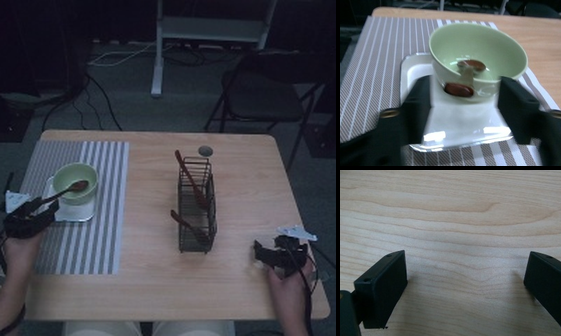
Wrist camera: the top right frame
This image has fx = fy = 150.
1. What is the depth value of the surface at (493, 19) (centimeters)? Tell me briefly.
Depth: 41.6 cm.
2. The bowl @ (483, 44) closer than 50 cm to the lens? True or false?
True.
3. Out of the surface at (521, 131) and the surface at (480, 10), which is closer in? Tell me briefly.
The surface at (521, 131) is closer to the camera.
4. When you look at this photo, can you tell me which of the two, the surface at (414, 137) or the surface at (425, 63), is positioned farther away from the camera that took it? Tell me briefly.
I'd go with the surface at (425, 63).
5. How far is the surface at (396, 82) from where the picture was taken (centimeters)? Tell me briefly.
Approximately 21.5 cm.
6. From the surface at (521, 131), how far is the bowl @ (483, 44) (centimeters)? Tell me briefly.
roughly 18.3 cm
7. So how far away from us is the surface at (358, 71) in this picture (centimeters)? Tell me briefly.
Depth: 22.1 cm.
